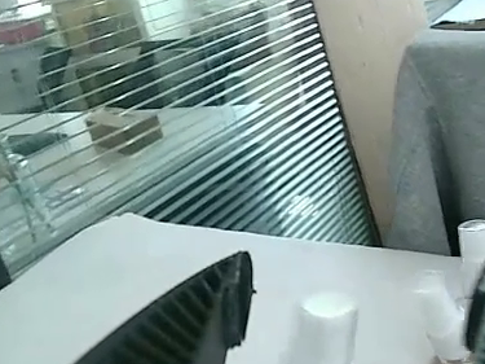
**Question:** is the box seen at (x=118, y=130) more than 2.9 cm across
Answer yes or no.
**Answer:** yes

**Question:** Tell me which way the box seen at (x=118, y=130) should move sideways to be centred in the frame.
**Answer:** right

